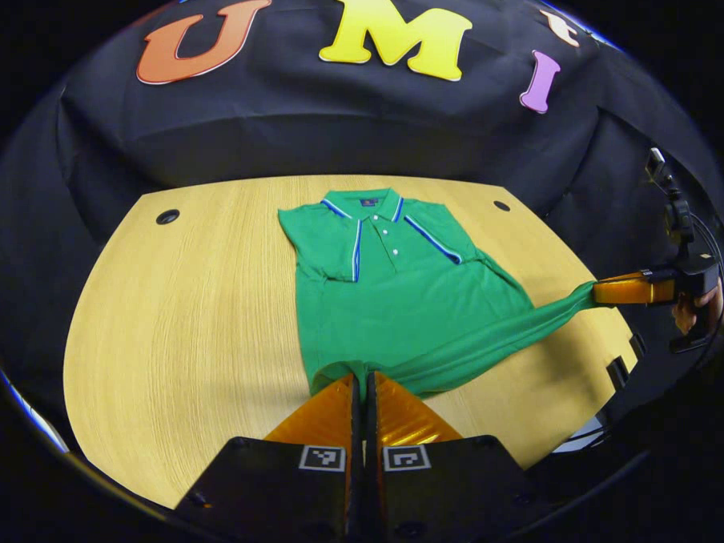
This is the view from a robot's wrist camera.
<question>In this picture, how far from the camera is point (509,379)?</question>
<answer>Approximately 26.7 cm</answer>
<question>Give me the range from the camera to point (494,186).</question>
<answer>Approximately 70.2 cm</answer>
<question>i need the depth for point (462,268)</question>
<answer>Approximately 40.2 cm</answer>
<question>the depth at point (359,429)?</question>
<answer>Approximately 8.6 cm</answer>
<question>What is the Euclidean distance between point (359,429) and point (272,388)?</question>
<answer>Approximately 19.2 cm</answer>
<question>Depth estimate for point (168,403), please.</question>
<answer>Approximately 18.9 cm</answer>
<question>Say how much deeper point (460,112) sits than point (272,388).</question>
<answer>Approximately 24.7 cm</answer>
